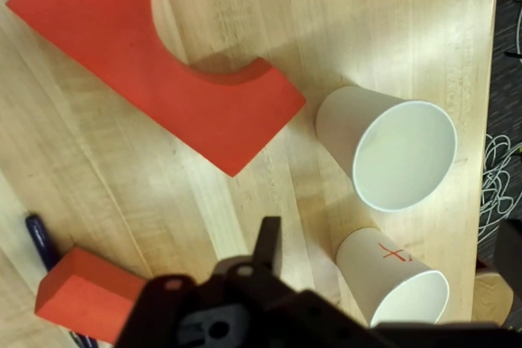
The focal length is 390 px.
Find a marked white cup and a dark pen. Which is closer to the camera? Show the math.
Marked white cup: pixel (392, 280), depth ≈ 32.0 cm
Dark pen: pixel (42, 239), depth ≈ 26.8 cm
Depths: 26.8 < 32.0
Answer: dark pen
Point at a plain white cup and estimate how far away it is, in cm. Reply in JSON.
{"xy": [386, 149], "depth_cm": 27.4}
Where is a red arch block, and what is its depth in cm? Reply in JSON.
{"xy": [188, 111], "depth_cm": 24.0}
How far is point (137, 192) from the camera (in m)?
0.288
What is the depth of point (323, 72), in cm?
30.3
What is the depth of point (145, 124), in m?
0.269
